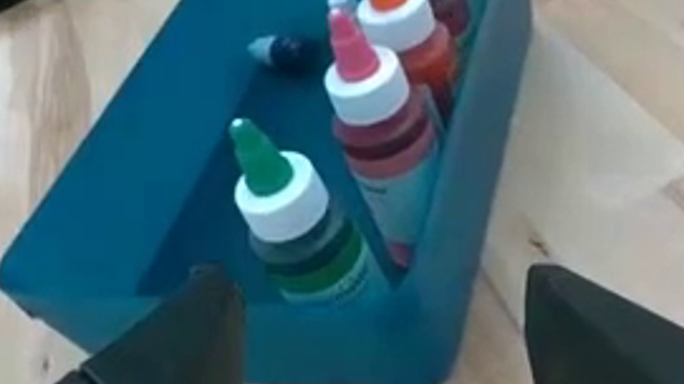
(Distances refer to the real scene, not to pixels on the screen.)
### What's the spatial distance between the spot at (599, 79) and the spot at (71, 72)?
About 38.5 cm

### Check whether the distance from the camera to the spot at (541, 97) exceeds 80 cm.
No

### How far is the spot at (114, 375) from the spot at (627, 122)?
About 32.8 cm

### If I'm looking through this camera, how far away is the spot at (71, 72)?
About 59.7 cm

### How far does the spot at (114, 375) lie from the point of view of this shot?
About 7.3 cm

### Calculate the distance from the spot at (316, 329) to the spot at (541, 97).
About 18.7 cm

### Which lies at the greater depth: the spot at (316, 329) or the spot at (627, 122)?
The spot at (627, 122)

